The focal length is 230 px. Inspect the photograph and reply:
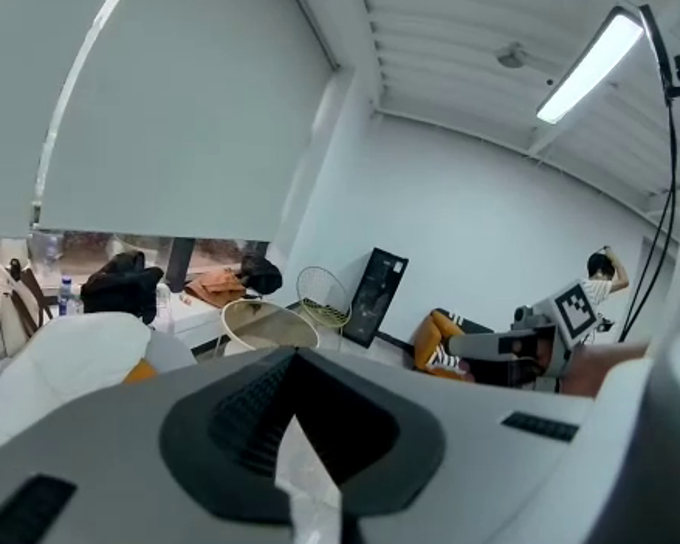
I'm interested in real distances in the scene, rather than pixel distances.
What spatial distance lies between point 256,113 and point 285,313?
134.8cm

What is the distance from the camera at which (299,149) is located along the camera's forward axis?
1.797 metres

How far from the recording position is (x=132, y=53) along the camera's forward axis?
0.396 metres

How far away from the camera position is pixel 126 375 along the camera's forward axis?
620 mm

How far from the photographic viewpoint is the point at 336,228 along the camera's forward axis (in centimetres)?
292.6

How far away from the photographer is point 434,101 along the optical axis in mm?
2223

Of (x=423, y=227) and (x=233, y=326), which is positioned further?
(x=423, y=227)

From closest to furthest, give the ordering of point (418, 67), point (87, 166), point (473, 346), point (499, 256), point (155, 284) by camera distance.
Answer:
point (473, 346), point (87, 166), point (155, 284), point (418, 67), point (499, 256)

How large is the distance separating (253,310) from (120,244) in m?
1.001

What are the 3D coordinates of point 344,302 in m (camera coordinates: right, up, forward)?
(0.064, -0.399, 3.035)

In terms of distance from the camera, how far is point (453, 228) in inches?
104.00

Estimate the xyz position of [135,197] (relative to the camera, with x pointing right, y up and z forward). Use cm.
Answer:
(-86.1, 29.9, 71.9)

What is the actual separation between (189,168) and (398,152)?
8.094 feet

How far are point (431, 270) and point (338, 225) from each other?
1.244 meters

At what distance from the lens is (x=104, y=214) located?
0.616 m

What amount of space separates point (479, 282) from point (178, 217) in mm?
2997

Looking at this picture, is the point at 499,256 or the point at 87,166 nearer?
the point at 87,166

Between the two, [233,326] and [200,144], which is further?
[233,326]

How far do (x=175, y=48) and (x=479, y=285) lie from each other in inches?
129.69

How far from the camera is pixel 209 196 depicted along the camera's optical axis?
1129 millimetres

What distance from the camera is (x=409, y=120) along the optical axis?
2560 millimetres

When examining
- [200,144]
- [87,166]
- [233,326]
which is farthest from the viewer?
[233,326]

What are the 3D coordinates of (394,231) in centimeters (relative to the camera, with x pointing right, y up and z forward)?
(65.7, 47.1, 279.0)
